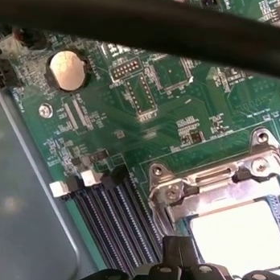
The depth of the green motherboard at (162, 104) is 6.3 inches.
Along the camera's viewing axis, the cpu at (239, 237) is 6.3 inches out.
Along the camera's viewing axis, the spot at pixel (81, 114) is 6.8 inches out.
The spot at pixel (199, 270) sits 4.2 inches from the camera.
The vector from the green motherboard at (162, 104) to the cpu at (239, 237) has a length of 3.1 inches.
The estimated depth of the spot at pixel (257, 84) from the camera is 5.7 inches.
The z-distance from the camera to the spot at pixel (175, 76) is 6.1 inches.
The 3D distance between the spot at pixel (244, 83) and the spot at pixel (81, 114) comes to 3.4 inches.
